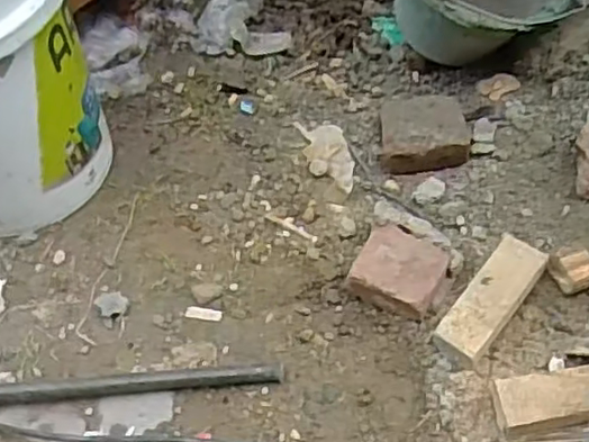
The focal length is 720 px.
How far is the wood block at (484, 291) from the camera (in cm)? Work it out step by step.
Edge pixels: (531, 245), (450, 354)
Actual size ≈ 15.8 cm
Apparent size = √((531 − 450)² + (354 − 245)²) = 136 px
Depth = focal length × actual size / apparent size = 720 × 15.8 / 136 = 83.6 cm
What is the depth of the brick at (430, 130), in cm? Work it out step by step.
Edge pixels: (380, 134), (471, 134)
Actual size ≈ 12.6 cm
Apparent size = 471 − 380 = 91 px
Depth = focal length × actual size / apparent size = 720 × 12.6 / 91 = 99.7 cm
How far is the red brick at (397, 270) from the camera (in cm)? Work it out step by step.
Edge pixels: (357, 254), (440, 292)
Actual size ≈ 11.0 cm
Apparent size = √((440 − 357)² + (292 − 254)²) = 91 px
Depth = focal length × actual size / apparent size = 720 × 11.0 / 91 = 87.0 cm
